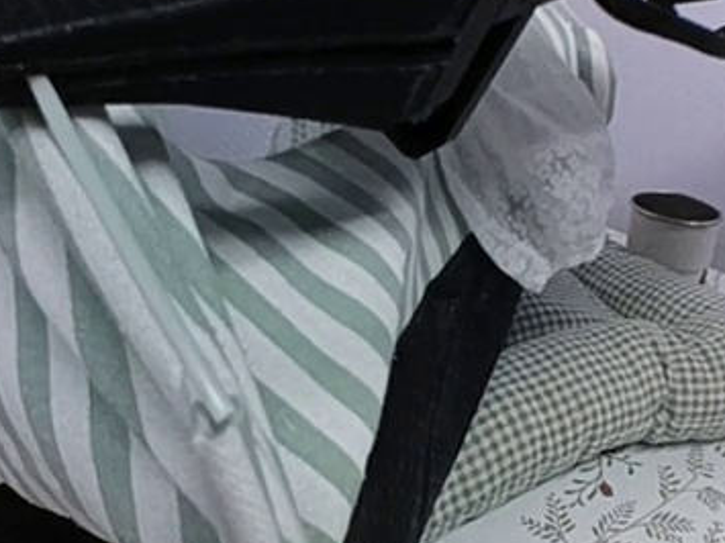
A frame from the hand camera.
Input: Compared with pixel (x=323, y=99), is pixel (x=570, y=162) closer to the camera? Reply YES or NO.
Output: NO
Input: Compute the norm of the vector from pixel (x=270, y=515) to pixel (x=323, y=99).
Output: approx. 6.6 centimetres
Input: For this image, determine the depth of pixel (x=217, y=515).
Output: approx. 9.1 centimetres
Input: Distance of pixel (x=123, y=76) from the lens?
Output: approx. 9.1 centimetres
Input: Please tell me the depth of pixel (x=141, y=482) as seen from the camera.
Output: approx. 11.1 centimetres
